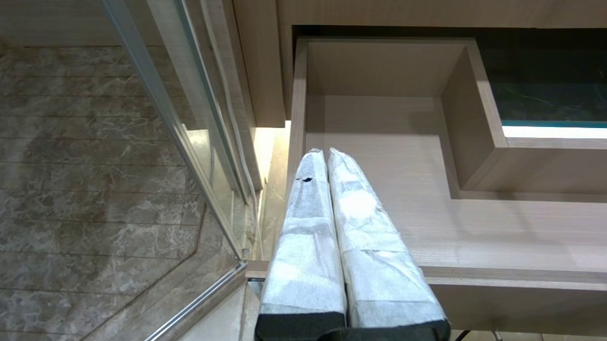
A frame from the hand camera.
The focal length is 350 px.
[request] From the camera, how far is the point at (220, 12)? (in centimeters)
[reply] 43.4 centimeters
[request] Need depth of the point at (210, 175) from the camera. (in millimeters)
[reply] 491 millimeters
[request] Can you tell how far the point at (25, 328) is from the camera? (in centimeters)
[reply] 64.5 centimeters
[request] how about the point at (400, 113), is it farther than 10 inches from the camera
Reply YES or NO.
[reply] YES
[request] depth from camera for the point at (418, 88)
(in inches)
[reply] 24.8 inches
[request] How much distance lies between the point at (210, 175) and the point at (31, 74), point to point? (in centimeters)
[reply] 90.2 centimeters
